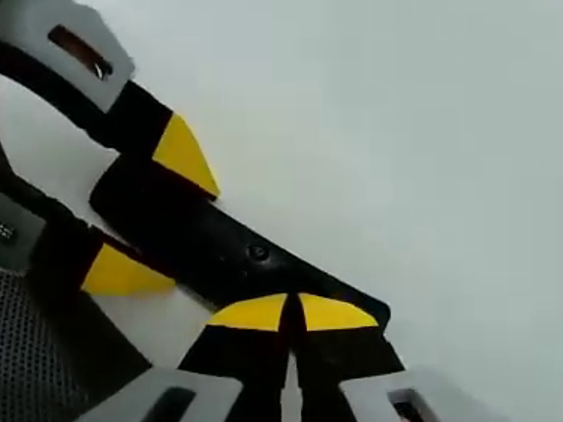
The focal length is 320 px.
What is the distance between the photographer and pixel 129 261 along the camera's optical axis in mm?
134

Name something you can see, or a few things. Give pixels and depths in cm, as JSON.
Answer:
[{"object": "remote", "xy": [220, 235], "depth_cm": 16.1}]

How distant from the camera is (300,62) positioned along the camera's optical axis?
20.1 cm

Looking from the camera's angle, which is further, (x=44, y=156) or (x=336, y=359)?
(x=44, y=156)

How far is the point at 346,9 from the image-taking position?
215 millimetres

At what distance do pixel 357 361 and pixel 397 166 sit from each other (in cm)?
14.1

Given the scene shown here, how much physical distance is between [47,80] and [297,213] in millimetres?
140

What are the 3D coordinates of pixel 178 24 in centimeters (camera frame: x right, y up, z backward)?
(-8.0, 13.7, -19.8)

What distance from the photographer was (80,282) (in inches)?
4.50

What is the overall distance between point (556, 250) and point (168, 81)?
327 mm

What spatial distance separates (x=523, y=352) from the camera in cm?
16.5

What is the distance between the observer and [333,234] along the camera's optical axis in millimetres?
176

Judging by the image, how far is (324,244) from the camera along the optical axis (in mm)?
174

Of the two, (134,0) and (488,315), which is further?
(134,0)

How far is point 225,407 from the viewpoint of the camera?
5.8 cm

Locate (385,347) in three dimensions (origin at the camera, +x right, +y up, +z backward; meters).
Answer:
(0.029, -0.041, -0.083)

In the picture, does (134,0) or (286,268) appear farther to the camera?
(134,0)

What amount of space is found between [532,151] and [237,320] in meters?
0.26
